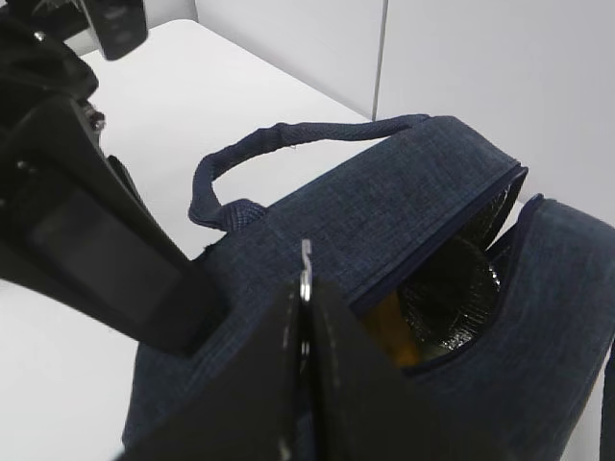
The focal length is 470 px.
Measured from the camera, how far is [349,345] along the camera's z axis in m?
0.09

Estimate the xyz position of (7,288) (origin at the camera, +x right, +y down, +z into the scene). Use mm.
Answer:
(-263, 66, 414)

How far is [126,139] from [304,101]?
0.23 meters

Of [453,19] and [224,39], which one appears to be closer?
[453,19]

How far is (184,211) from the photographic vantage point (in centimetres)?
47.7

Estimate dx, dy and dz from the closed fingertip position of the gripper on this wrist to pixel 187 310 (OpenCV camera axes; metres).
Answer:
(-0.035, 0.004, 0.020)

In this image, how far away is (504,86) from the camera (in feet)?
1.42

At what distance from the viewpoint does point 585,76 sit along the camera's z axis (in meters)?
0.38

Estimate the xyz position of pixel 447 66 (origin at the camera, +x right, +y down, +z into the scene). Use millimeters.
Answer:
(136, -144, 468)

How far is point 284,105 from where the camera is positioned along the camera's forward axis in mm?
613

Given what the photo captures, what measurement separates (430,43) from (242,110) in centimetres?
24.9

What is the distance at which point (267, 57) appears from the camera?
2.260 feet

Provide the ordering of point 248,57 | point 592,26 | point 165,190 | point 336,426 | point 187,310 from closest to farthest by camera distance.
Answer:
point 336,426
point 187,310
point 592,26
point 165,190
point 248,57

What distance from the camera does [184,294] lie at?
14.1cm

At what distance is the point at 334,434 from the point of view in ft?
0.20

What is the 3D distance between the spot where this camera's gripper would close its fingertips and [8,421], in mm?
324

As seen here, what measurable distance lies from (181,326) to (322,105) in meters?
0.51

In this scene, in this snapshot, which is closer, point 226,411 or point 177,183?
point 226,411

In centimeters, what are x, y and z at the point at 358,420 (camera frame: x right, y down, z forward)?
(0.7, 2.8, 6.4)

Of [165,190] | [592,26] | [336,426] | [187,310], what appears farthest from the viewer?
[165,190]

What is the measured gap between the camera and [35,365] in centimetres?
36.3

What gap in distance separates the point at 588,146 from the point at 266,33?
0.44m

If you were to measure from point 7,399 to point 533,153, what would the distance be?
481 millimetres

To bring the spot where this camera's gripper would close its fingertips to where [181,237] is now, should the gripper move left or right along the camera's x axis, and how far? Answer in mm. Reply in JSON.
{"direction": "left", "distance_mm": 122}

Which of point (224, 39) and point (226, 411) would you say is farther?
point (224, 39)

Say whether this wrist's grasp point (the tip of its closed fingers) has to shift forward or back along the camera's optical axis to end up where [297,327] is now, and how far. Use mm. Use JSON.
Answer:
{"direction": "back", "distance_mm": 28}
